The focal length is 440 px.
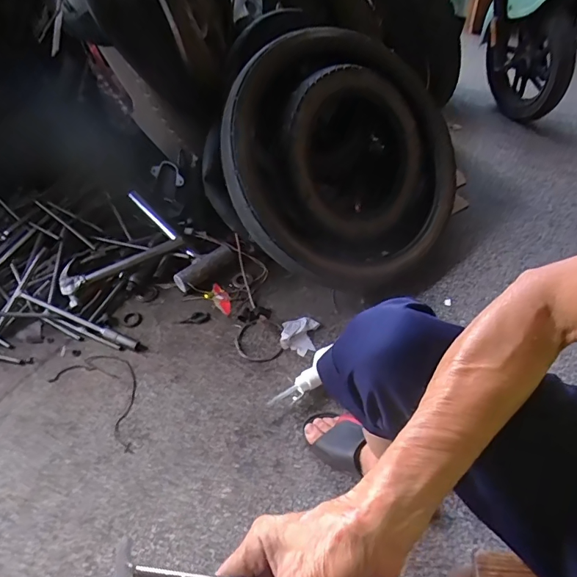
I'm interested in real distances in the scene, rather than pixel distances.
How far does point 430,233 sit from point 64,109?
3.200 ft

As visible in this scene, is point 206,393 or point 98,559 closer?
point 98,559

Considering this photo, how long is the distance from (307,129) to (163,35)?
13.86 inches

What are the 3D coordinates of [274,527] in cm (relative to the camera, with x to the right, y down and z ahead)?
(-0.8, 14.9, 27.8)

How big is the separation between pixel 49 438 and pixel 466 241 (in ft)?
3.396

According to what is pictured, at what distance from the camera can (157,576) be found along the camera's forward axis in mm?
254

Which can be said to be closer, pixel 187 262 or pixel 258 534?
pixel 258 534

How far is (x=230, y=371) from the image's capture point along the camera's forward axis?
0.899 m

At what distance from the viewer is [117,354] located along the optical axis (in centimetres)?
93.0

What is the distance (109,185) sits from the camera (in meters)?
1.243

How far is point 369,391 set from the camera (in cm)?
36.2

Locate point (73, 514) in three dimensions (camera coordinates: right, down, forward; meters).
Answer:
(-0.348, 0.366, 0.717)

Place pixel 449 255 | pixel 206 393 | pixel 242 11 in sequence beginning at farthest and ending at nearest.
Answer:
pixel 242 11 → pixel 449 255 → pixel 206 393

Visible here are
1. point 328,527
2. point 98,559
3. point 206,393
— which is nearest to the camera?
point 328,527

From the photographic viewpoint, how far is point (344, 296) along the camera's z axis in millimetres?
1008

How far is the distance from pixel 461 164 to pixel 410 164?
0.436 meters

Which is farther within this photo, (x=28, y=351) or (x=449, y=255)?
(x=449, y=255)

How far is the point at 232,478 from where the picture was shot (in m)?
0.744

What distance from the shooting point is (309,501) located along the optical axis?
711 mm

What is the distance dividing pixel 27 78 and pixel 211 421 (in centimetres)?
95.4

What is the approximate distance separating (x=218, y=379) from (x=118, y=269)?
1.279ft

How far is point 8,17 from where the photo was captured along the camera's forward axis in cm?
105.8

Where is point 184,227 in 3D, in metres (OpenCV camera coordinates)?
(-0.269, -0.157, 1.151)
